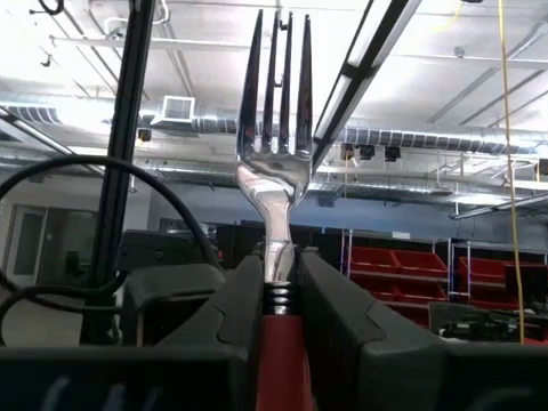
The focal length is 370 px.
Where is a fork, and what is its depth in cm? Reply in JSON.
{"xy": [273, 169], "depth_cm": 12.3}
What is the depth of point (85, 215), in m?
4.860
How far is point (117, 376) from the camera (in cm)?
3.5
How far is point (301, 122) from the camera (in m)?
0.129
